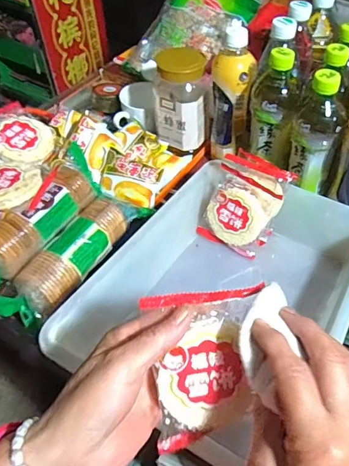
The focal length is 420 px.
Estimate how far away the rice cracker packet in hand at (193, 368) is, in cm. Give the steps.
Edge pixels: (177, 293), (177, 452)
Real span ≈ 11.0 cm
Apparent span = 452 - 293 = 159 px
Distance from the camera = focal length * real span / apparent span = 420 * 11.0 / 159 = 29.1 cm
